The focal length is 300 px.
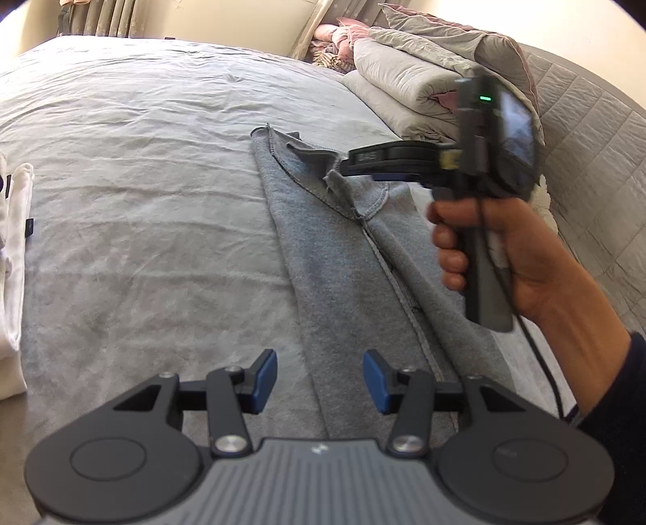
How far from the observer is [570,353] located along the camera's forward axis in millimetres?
155

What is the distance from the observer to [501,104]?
0.496ft

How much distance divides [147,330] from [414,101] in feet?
2.566

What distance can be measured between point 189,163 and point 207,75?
49.3 cm

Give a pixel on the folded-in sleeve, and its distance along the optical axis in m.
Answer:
(363, 194), 0.374 m

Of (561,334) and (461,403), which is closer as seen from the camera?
(461,403)

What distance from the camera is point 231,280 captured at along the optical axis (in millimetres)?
233

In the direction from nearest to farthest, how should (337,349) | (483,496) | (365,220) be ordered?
(483,496)
(337,349)
(365,220)

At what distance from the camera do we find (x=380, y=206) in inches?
14.54

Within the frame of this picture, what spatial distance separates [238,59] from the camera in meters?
0.825

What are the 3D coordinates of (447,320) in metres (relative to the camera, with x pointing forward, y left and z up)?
(0.282, -0.128, -0.036)

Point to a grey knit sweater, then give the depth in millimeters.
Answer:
(343, 283), 261 millimeters

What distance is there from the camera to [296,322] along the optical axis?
0.757 ft

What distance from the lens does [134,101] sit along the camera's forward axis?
391mm

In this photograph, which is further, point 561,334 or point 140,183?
point 140,183

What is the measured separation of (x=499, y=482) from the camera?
4.2cm

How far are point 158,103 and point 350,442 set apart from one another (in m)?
0.573

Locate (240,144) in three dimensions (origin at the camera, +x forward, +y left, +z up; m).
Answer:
(0.390, 0.113, 0.200)

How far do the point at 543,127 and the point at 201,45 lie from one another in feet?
4.655
